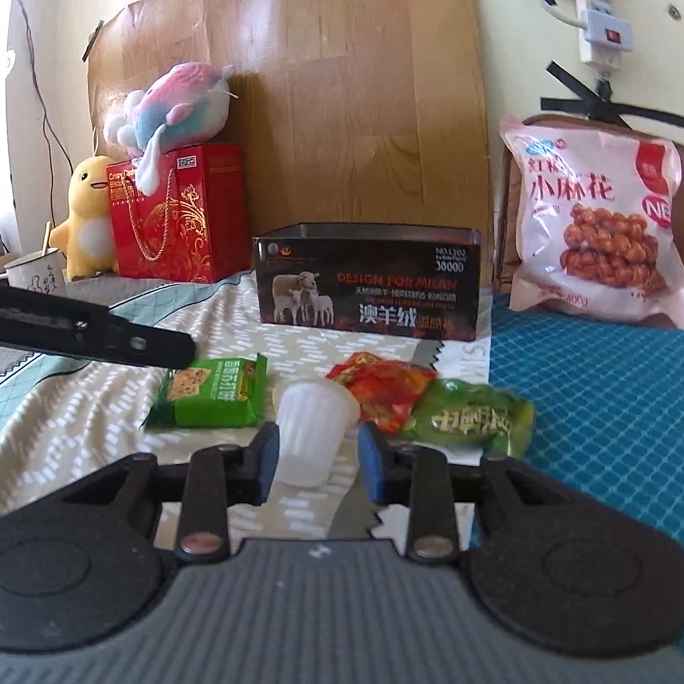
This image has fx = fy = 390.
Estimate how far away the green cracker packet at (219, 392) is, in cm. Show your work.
Real size: about 6.9 cm
Edge pixels: (157, 395), (264, 390)
Size in the image = sqrt((264 - 157)^2 + (395 - 390)^2) = 107 px
Depth = focal length * real size / size in the image = 390 * 6.9 / 107 = 25.1 cm
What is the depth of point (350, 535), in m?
0.15
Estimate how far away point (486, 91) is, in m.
0.38
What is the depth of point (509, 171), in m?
0.42
